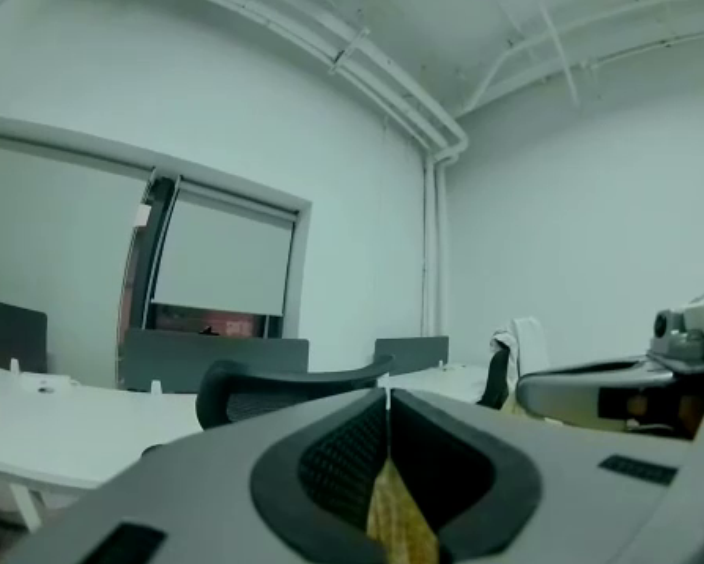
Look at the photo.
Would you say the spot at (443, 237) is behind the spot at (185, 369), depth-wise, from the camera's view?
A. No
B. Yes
B
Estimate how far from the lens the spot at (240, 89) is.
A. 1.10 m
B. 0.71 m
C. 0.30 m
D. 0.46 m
A
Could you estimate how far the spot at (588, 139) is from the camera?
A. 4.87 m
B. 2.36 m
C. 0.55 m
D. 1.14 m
D
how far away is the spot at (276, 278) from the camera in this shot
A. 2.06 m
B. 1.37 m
B
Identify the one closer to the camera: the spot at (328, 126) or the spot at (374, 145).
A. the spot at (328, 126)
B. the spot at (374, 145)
A
